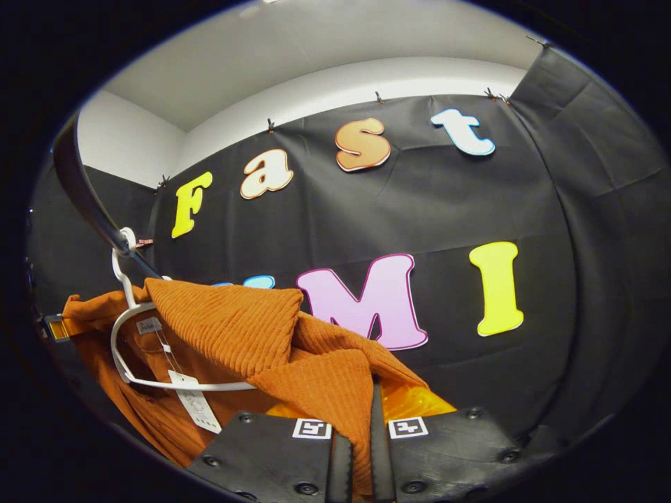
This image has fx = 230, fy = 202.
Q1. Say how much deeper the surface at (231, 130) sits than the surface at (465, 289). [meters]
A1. 0.88m.

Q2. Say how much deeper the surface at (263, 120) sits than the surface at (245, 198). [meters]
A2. 0.52m.

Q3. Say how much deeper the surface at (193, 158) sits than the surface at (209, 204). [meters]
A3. 0.63m.

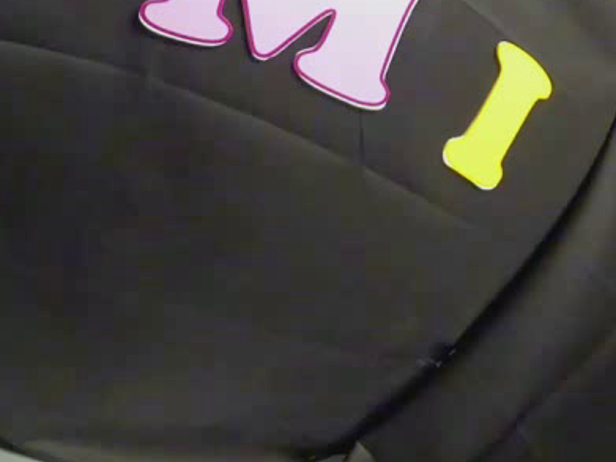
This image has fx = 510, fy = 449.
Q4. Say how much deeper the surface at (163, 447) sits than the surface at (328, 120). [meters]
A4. 0.22m.

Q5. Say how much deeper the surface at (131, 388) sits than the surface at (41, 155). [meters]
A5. 0.25m.

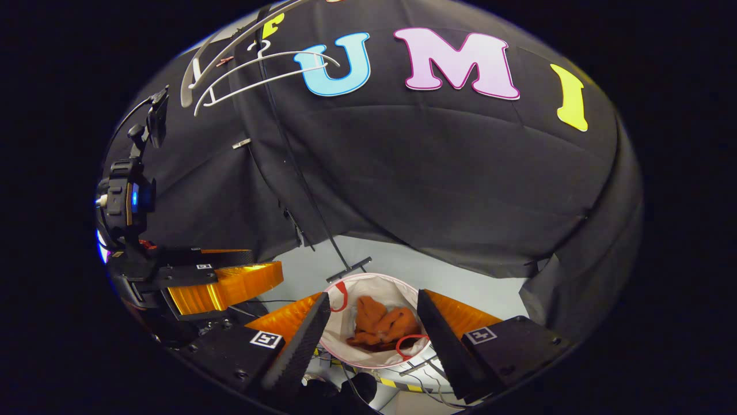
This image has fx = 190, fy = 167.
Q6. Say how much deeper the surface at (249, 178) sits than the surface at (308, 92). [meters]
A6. 0.36m.

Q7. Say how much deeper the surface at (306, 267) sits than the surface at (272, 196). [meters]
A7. 0.18m.

